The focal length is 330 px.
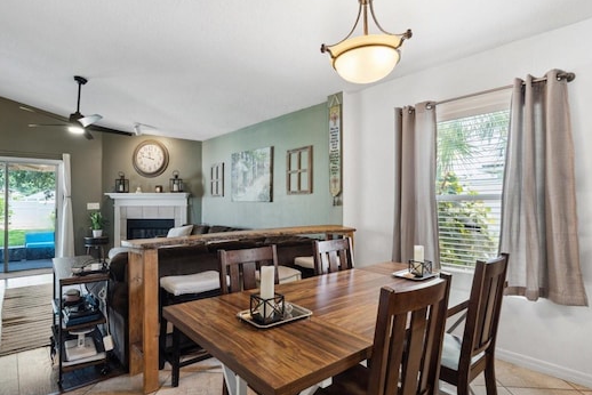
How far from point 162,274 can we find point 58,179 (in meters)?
4.75

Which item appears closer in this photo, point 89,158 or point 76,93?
point 76,93

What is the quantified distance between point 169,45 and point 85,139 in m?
4.19

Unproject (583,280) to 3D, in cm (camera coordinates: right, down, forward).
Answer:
(196, 57, 237)

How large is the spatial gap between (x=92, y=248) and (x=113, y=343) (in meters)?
4.13

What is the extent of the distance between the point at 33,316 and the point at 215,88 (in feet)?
10.9

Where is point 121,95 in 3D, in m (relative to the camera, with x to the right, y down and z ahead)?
(-2.46, -1.44, 4.44)

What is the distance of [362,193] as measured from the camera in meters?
3.76

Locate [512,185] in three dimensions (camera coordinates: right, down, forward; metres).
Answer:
(1.62, -0.09, 2.58)

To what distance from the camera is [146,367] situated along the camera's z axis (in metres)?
2.11

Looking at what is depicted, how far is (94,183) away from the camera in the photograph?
19.9 feet

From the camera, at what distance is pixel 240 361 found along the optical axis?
1.04m

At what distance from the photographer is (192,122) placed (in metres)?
5.44

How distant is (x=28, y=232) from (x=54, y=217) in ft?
1.57

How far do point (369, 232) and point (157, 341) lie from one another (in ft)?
7.87

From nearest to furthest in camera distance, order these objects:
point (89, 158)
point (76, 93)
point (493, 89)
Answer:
point (493, 89) → point (76, 93) → point (89, 158)

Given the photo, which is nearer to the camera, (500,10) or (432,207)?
(500,10)

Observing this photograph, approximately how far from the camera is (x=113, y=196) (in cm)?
607

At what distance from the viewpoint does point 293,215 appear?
4551mm

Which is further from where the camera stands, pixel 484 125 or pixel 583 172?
pixel 484 125

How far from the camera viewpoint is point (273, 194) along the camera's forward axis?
4.86 metres

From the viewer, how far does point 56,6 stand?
2.44 m

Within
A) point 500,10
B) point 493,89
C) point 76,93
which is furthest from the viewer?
point 76,93
